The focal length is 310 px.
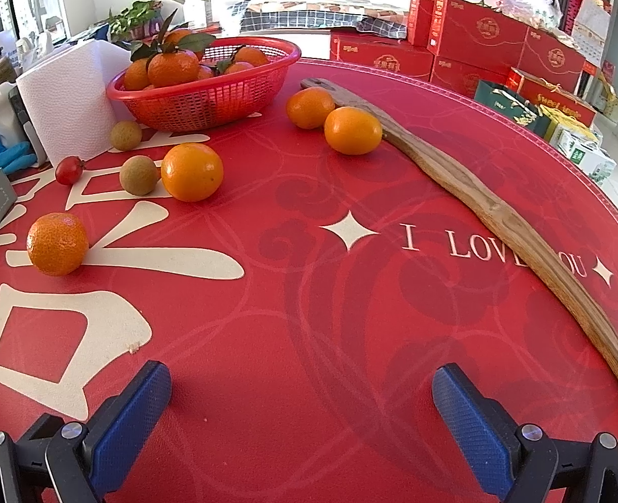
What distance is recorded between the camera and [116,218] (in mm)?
166

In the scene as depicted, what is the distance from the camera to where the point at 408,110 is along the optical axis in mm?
267

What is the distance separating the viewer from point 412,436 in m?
0.096

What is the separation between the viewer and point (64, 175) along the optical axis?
0.181 m

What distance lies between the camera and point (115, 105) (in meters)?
0.209

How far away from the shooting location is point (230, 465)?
0.088 m

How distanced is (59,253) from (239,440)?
0.124 meters

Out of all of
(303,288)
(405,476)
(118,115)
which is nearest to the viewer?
(405,476)

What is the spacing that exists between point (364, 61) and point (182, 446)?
53.54 inches

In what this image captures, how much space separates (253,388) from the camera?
0.108 m

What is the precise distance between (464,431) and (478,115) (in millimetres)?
321

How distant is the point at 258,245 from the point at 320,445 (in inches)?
3.79

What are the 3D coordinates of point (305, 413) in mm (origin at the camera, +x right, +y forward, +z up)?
(-1, 103, -58)

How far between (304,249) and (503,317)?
10.4 cm

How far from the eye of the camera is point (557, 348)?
0.117 m

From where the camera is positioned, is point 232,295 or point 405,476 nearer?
point 405,476

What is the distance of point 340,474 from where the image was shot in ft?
0.288

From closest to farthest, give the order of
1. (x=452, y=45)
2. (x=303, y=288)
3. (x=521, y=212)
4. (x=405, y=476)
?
(x=405, y=476) < (x=303, y=288) < (x=521, y=212) < (x=452, y=45)

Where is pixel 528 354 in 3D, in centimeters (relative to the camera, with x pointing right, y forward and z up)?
(10.5, 11.6, -4.6)

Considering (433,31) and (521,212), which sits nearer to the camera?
(521,212)

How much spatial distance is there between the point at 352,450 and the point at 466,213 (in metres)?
0.148

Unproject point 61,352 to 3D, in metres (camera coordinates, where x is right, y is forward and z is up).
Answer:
(-0.118, 0.109, -0.046)
